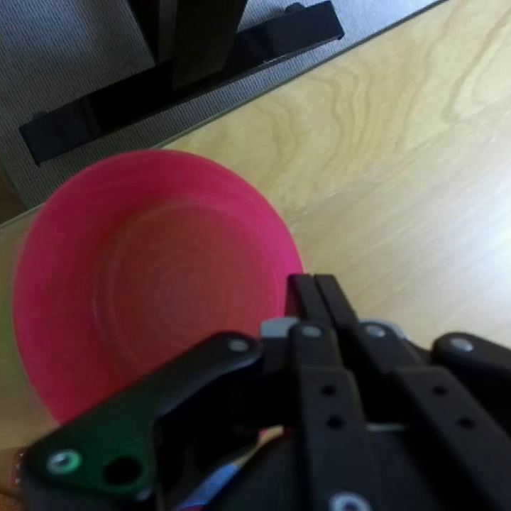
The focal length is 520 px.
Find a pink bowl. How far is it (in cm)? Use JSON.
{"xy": [160, 262], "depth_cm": 19.7}
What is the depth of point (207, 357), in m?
0.115
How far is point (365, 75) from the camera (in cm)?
29.6
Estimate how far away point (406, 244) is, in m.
0.299
